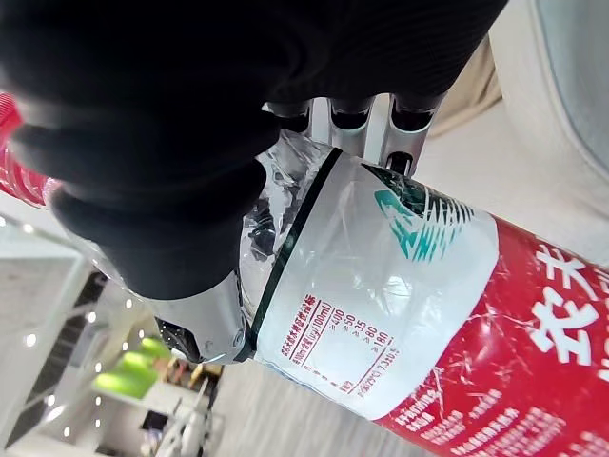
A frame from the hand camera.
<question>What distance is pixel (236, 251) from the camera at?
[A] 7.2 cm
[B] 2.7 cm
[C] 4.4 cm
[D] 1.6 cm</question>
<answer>A</answer>
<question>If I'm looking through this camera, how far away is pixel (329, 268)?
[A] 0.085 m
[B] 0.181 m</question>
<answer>A</answer>
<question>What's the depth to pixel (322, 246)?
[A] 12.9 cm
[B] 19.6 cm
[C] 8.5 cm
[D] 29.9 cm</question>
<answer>C</answer>
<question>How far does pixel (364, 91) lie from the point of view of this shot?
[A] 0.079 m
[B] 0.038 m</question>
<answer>A</answer>
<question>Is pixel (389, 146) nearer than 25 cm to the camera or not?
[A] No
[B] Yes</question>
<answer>B</answer>
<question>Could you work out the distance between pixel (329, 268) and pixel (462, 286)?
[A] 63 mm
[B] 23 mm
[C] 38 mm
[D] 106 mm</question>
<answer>C</answer>
